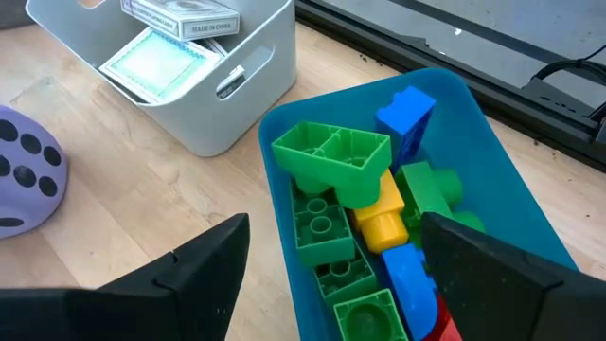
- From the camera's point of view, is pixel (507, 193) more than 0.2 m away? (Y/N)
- N.
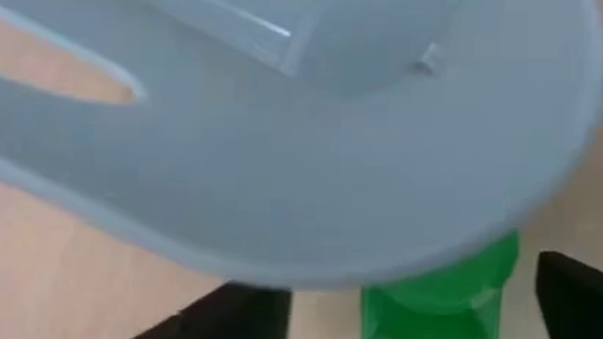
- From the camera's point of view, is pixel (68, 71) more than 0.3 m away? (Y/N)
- N.
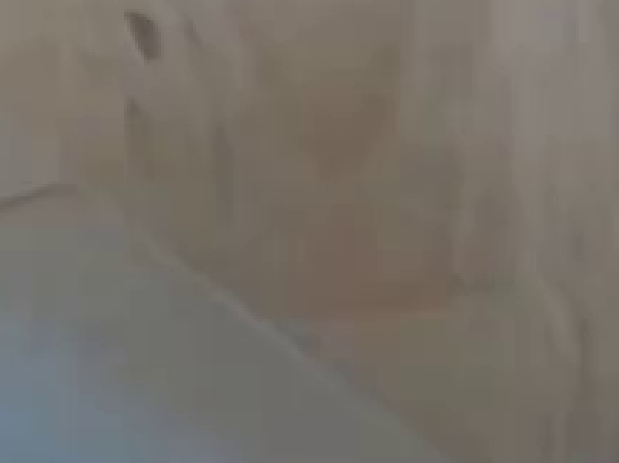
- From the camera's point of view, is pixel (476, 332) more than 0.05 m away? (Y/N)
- Y.
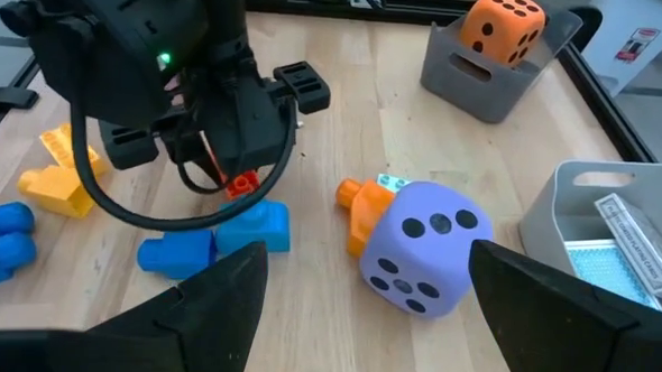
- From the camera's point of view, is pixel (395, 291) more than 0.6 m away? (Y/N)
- N.
